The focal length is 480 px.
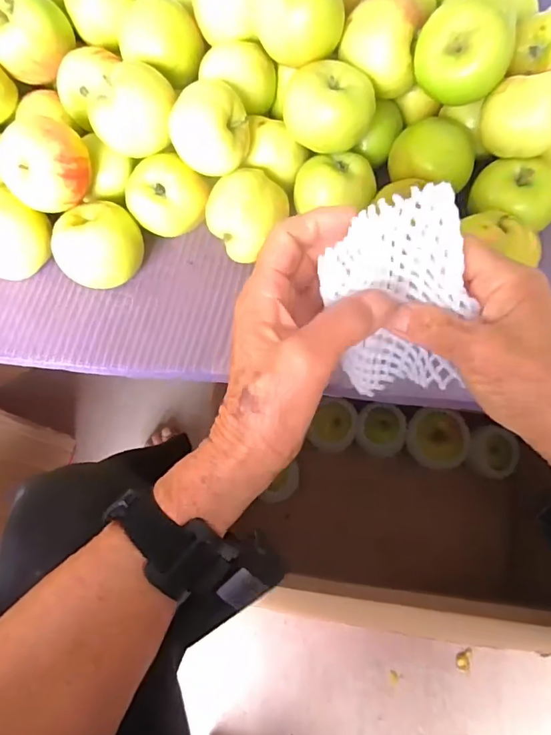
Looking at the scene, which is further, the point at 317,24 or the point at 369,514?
the point at 369,514

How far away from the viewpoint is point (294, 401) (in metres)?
0.218

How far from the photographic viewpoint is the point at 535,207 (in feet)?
1.150

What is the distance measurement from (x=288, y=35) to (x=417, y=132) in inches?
4.64

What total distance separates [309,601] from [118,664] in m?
0.514

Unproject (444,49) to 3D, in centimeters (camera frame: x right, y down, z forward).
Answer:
(11.4, -21.5, 32.4)

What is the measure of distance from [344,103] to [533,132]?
5.16 inches

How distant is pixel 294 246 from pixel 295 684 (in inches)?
24.86

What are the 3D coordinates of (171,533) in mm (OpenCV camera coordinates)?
(-50, 79, 229)

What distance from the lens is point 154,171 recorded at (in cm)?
35.7

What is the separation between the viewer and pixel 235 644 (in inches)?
26.14

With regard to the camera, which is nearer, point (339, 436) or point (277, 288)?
point (277, 288)

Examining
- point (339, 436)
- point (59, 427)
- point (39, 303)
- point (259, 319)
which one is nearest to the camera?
point (259, 319)

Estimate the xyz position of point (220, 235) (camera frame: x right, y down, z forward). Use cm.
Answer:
(-4.3, -10.2, 37.1)

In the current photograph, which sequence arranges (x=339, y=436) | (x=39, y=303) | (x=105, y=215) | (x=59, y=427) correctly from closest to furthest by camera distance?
(x=105, y=215)
(x=39, y=303)
(x=339, y=436)
(x=59, y=427)

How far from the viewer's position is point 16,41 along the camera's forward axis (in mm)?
380

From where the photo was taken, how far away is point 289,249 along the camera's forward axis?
0.816 ft

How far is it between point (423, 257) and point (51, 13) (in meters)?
0.373

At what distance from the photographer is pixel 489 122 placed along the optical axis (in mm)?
342

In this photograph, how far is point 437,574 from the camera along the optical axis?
0.749 meters

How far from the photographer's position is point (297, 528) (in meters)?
0.743

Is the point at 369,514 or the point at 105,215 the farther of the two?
the point at 369,514

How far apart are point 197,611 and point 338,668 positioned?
495mm
